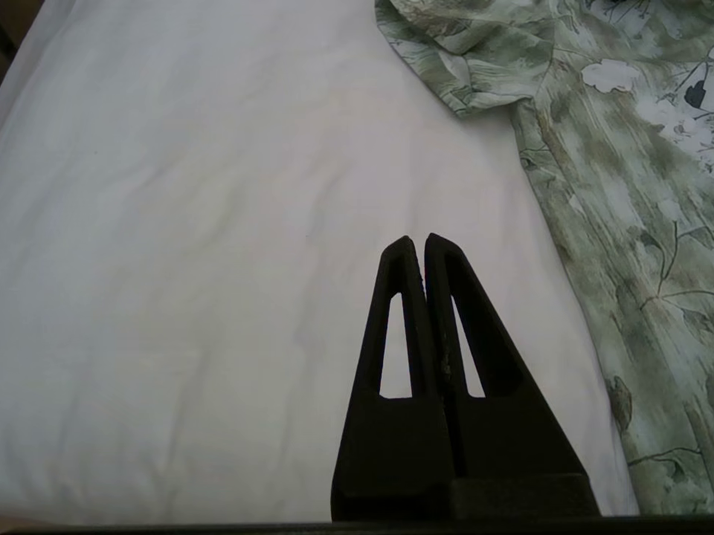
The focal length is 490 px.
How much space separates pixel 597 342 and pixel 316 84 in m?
0.289

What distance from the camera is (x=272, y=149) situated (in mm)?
372

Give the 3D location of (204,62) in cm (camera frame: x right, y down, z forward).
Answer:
(-12.8, -17.4, 41.4)

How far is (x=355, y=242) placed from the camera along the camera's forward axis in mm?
335

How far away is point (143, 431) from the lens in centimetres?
29.5

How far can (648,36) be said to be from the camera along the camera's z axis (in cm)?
39.8

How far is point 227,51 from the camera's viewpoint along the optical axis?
41.8 centimetres

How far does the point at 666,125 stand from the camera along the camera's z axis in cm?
35.2

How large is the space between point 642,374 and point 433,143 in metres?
0.213

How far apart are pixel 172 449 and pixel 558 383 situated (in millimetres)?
236

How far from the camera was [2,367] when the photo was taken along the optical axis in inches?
12.39

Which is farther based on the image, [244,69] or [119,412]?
[244,69]

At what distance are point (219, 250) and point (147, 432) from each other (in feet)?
0.407

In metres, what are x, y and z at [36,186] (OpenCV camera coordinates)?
(-0.239, -0.060, 0.369)

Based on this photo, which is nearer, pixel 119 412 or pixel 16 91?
pixel 119 412

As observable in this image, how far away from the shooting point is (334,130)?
0.376m

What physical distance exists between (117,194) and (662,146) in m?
0.404

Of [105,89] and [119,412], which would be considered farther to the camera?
[105,89]

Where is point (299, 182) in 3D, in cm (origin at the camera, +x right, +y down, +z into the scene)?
(-4.2, -6.3, 35.9)

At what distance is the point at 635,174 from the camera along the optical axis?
336mm

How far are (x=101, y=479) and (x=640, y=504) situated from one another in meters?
0.315
